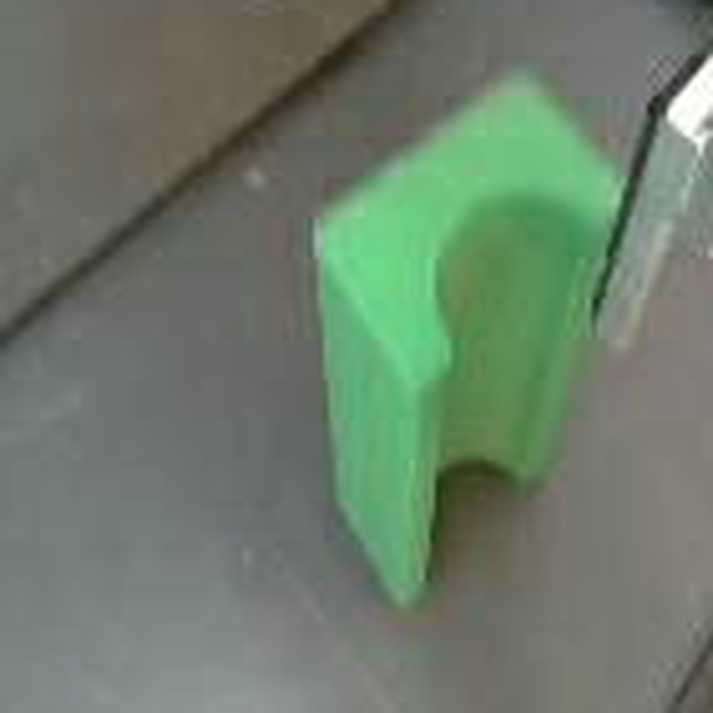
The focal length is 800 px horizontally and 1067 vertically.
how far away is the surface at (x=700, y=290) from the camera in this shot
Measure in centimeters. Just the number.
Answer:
27.2
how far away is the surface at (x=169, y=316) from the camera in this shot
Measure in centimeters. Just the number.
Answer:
27.7
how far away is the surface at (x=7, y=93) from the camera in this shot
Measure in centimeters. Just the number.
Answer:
25.9
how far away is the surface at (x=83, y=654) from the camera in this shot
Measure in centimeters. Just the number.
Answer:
23.4
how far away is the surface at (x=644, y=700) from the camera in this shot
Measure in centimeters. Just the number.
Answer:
22.2
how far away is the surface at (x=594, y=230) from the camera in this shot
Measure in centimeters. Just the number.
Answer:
16.4
